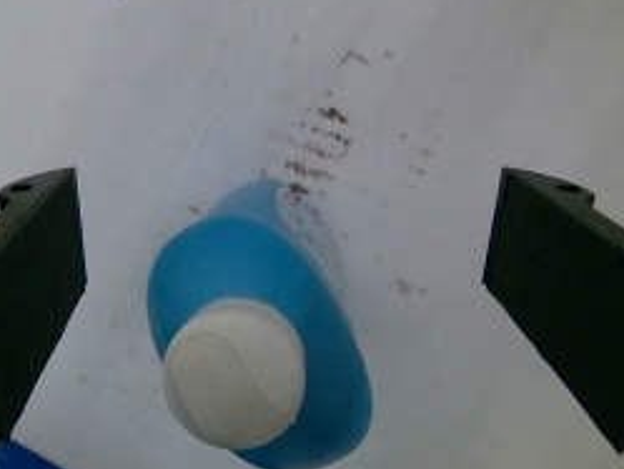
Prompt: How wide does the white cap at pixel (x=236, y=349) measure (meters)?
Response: 0.030 meters

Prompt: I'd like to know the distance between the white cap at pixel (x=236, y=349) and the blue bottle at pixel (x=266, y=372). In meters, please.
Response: 0.008 meters

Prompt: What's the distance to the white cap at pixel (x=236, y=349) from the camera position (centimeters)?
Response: 11.6 centimeters

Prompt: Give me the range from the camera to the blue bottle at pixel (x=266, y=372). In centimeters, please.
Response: 11.5 centimeters

